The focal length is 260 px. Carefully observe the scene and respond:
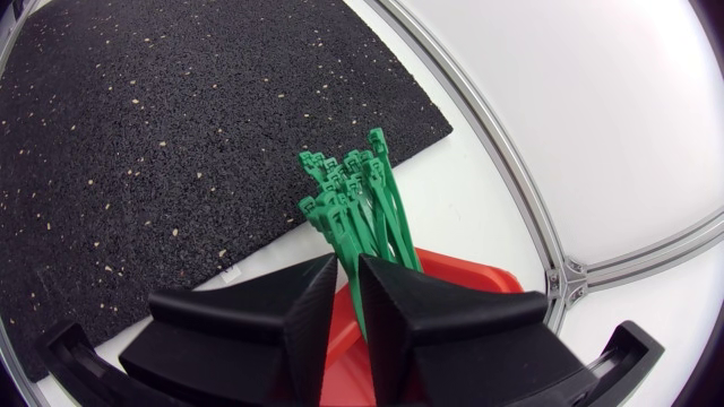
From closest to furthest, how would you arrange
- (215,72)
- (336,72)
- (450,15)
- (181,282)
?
(181,282) < (215,72) < (336,72) < (450,15)

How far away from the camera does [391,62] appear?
1.052 ft

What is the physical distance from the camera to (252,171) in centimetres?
18.9

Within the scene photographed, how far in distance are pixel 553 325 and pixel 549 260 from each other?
0.415ft

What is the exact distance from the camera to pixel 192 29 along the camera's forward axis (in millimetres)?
203

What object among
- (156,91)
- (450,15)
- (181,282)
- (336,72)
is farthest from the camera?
(450,15)

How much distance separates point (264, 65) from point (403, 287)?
24.8cm

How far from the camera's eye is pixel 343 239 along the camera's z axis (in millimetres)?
124

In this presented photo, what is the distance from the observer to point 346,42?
0.297 m

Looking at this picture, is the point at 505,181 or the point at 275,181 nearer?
the point at 275,181

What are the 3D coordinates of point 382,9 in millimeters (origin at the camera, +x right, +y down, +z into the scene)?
(58, -337, 389)

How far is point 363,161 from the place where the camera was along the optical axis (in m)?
0.144

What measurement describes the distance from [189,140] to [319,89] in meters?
0.137

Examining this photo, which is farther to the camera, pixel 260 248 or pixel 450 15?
pixel 450 15

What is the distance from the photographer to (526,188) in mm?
355

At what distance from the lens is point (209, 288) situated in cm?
15.7

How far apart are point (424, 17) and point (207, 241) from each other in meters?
0.484

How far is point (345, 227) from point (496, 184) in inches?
13.00

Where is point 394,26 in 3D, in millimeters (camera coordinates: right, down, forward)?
(76, -295, 390)

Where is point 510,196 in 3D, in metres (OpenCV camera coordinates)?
(0.269, 0.009, 0.376)

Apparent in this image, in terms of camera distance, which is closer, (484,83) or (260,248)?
(260,248)

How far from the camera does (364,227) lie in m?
0.136

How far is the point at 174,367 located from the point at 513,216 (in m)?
0.442
